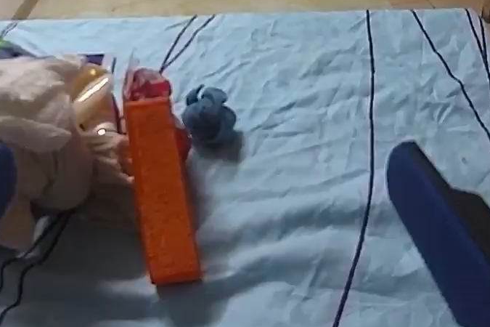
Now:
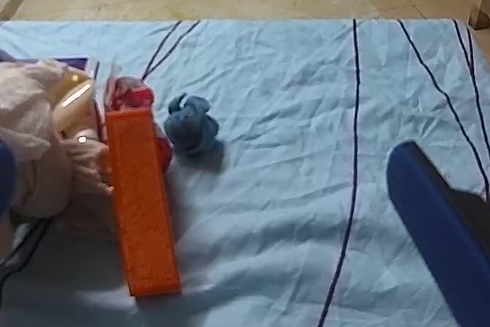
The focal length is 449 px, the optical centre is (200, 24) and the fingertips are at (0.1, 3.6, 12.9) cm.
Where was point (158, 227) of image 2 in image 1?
[180, 215]
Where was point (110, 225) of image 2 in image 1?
[132, 215]
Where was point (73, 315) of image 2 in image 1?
[96, 304]
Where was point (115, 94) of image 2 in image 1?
[133, 87]
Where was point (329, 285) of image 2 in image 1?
[349, 271]
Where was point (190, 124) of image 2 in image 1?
[208, 115]
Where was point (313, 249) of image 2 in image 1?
[333, 235]
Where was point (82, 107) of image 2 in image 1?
[100, 100]
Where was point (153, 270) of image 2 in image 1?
[175, 258]
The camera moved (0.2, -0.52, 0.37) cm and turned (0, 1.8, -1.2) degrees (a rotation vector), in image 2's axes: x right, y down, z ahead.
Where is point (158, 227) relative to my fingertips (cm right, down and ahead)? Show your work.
Match in image 1: (180, 215)
Lens distortion: too large to triangulate
Depth ≈ 19.0 cm
Right of the camera ≈ -1.9 cm
Down from the camera ≈ 9.3 cm
From the fingertips = (right, down, depth) − fingertips = (-1.9, 9.3, 19.0) − (0.1, 3.6, 12.9) = (-2.0, 5.7, 6.1) cm
Would the fingertips close on that exact spot? no
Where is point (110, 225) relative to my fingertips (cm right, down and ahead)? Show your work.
Match in image 1: (132, 215)
Lens distortion: too large to triangulate
Depth ≈ 22.1 cm
Right of the camera ≈ -4.8 cm
Down from the camera ≈ 10.8 cm
From the fingertips = (right, down, depth) − fingertips = (-4.8, 10.8, 22.1) − (0.1, 3.6, 12.9) = (-4.9, 7.2, 9.2) cm
Would the fingertips close on that exact spot? no
